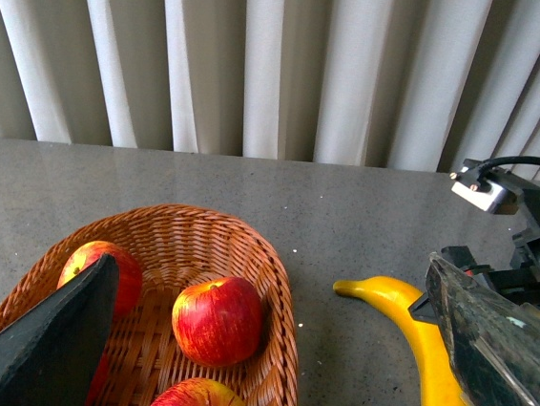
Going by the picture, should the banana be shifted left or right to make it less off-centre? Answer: Left
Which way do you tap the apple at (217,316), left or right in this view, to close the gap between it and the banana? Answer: Right
